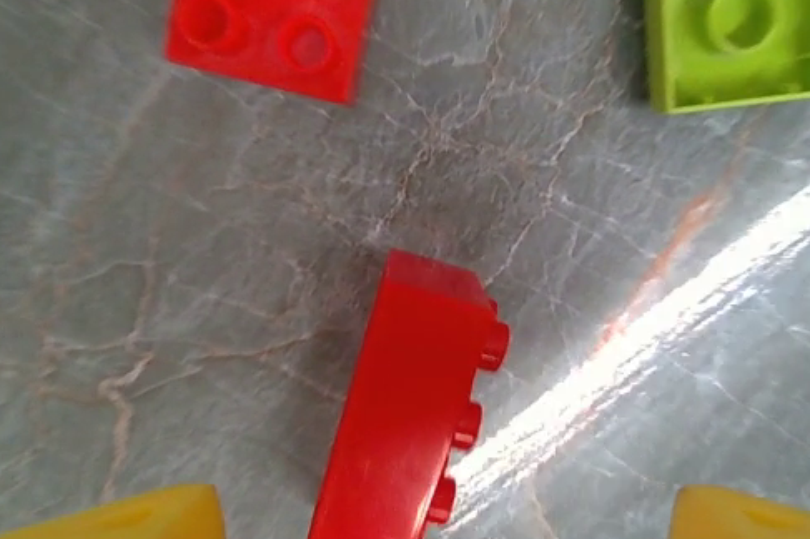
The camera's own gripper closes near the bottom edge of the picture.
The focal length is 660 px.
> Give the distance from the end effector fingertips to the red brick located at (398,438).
22 millimetres
